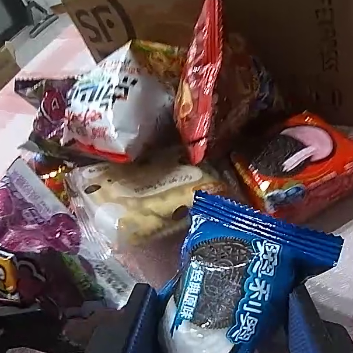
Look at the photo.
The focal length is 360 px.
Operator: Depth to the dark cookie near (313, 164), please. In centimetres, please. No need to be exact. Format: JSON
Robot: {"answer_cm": 18}
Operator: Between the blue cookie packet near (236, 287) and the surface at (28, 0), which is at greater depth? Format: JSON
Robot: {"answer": "surface at (28, 0)"}
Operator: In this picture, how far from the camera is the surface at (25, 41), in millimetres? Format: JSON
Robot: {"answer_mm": 3086}
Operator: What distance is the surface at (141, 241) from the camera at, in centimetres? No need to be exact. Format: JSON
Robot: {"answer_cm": 20}
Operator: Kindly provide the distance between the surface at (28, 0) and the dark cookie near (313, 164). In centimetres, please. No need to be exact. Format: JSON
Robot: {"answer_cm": 371}
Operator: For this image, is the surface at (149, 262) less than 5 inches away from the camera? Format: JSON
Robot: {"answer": false}
